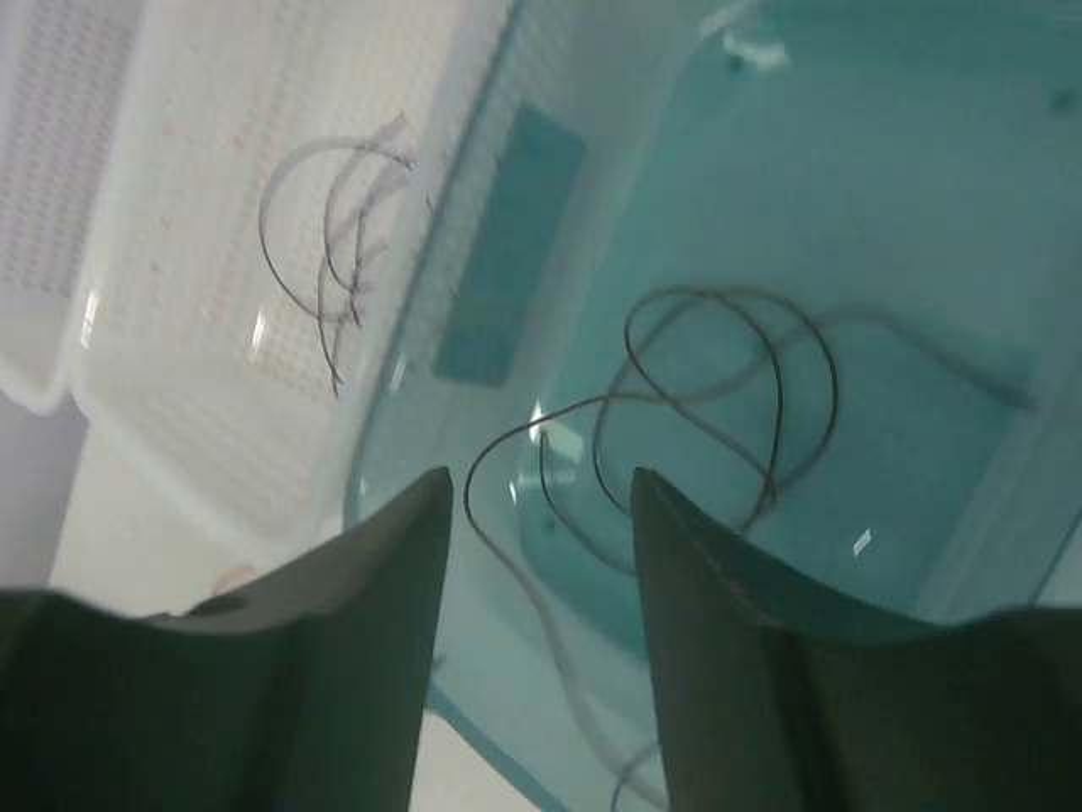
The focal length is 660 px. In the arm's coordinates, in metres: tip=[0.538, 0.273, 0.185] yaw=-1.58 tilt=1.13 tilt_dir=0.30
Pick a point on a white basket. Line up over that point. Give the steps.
White basket: pixel (200, 367)
Going straight down, the gripper lands at: (740, 505)
Error right in the image ≈ -0.355 m
Error up in the image ≈ 0.097 m
Image right, in the arm's axes = (cos(yaw), sin(yaw)) = (cos(-1.58), sin(-1.58)) = (-0.009, -1.000)
Image up, in the arm's axes = (-sin(yaw), cos(yaw)) = (1.000, -0.009)
Move = error right × image right + error up × image up = -0.355 × (-0.009, -1.000) + 0.097 × (1.000, -0.009) = (0.100, 0.354) m
Goal = tip + move = (0.538, 0.273) + (0.100, 0.354) = (0.638, 0.627) m
Length of the move = √(0.100² + 0.354²) = 0.368 m
Lined up before the move (within 0.02 m)? 0.368 ≥ 0.02, so no
